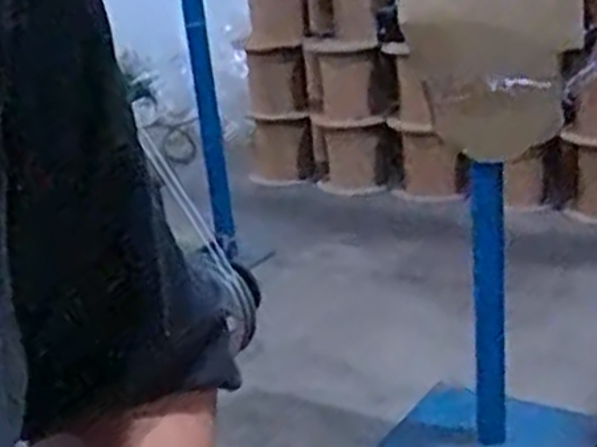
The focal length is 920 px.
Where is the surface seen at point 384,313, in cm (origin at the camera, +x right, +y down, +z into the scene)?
(24.8, 26.1, 263.4)

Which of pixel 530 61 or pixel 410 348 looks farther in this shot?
pixel 410 348

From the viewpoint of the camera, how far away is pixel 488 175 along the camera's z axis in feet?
6.62

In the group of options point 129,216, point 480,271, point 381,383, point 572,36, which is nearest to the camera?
point 129,216

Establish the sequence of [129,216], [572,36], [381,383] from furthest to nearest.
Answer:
[381,383], [572,36], [129,216]

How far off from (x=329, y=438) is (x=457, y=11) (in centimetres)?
104.6

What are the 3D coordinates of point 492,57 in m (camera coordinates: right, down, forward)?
(0.357, -0.303, 1.689)

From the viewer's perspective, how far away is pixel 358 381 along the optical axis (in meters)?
2.39

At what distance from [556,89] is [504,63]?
106 millimetres

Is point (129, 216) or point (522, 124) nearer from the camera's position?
point (129, 216)

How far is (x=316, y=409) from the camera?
7.619ft

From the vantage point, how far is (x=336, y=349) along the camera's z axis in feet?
8.47

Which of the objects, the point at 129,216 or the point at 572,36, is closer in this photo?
the point at 129,216

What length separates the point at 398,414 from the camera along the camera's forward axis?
219.7 centimetres

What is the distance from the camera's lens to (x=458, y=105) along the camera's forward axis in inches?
71.51

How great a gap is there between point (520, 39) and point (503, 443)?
0.96 meters

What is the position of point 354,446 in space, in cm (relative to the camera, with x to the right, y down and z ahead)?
(13.3, 52.6, 213.1)

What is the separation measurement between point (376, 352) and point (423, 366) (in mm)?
191

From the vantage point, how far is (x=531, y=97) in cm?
169.4

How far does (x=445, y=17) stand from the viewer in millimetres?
1741

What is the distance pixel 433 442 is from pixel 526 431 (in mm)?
240

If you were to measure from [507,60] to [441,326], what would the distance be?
973 millimetres

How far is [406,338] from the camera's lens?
8.085ft
